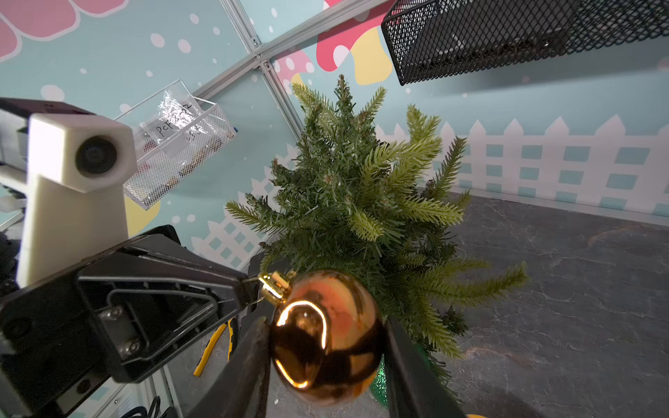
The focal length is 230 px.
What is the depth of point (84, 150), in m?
0.116
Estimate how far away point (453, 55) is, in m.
0.268
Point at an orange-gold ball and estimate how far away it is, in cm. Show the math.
Location: (326, 323)
Edge pixels: (271, 334), (382, 342)
Span in the image = √((382 - 271)² + (342 - 334)²) = 111 px
True span ≈ 3.9 cm
Depth = focal length × true span / span in the image = 230 × 3.9 / 111 = 8.1 cm
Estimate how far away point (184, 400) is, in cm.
51.8
